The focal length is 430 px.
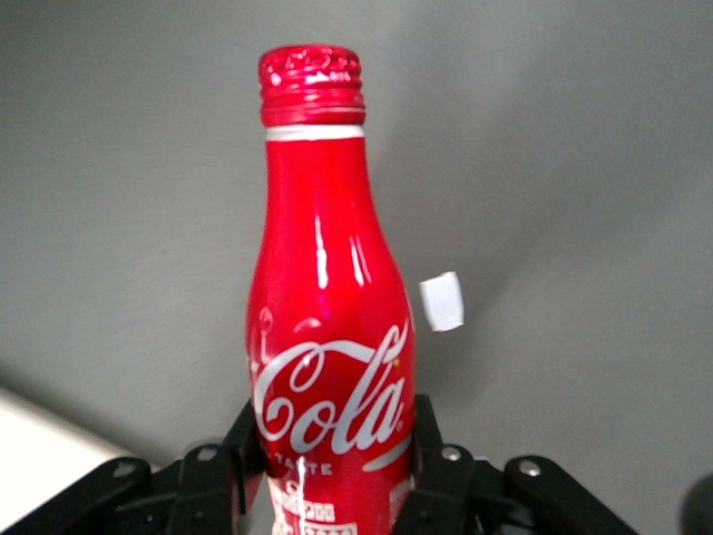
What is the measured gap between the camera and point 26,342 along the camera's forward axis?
220 millimetres

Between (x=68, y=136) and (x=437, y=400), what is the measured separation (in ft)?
0.731

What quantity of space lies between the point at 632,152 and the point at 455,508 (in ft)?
0.638

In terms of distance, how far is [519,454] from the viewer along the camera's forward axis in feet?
0.778

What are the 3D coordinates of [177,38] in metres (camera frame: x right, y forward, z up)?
(-0.082, 0.189, 0.102)

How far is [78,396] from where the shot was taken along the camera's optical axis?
22.7 cm

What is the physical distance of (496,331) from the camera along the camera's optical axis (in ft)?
0.727

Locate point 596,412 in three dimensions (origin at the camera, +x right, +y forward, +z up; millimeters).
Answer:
(129, 233, -79)

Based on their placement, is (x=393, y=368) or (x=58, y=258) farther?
(x=58, y=258)

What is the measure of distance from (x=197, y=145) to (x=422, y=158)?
105 mm

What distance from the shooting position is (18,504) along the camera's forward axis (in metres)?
0.238

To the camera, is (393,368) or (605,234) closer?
(393,368)

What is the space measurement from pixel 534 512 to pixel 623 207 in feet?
0.558

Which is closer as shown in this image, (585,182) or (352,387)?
(352,387)

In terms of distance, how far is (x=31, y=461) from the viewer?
23.3 cm

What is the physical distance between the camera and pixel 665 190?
0.207m

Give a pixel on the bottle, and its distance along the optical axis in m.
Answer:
(330, 333), 0.103 m

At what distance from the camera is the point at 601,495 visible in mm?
244
